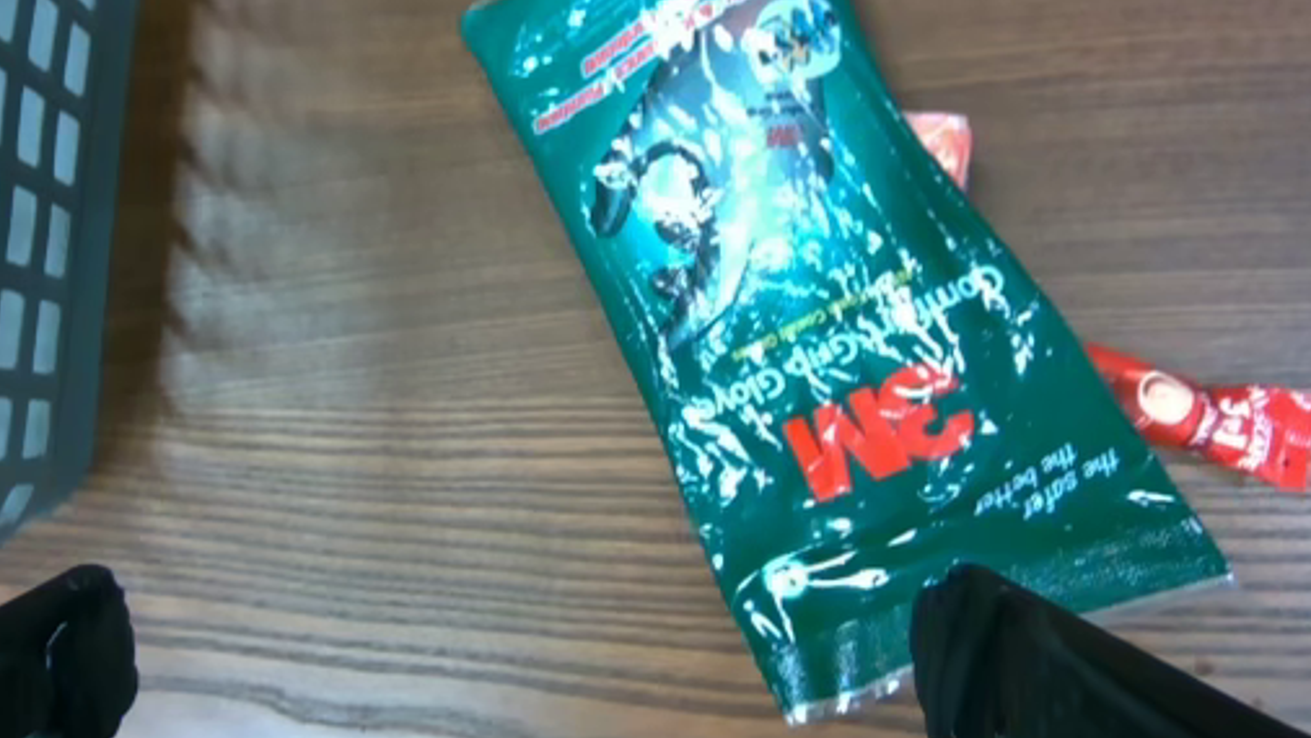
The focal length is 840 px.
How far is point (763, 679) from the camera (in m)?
0.307
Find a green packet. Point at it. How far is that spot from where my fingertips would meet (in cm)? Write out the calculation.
Where the fingertips would meet: at (528, 610), depth ≈ 9.5 cm
Green packet: at (900, 438), depth ≈ 27.2 cm
Forward = object depth − fingertip depth = 27.2 − 9.5 = 17.7 cm
Right of the fingertips ≈ 11.9 cm
Down from the fingertips ≈ 0.7 cm
Straight-line distance = √(forward² + right² + down²) = √(17.7² + 11.9² + 0.7²) = 21.3 cm
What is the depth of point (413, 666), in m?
0.324
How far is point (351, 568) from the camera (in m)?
0.333
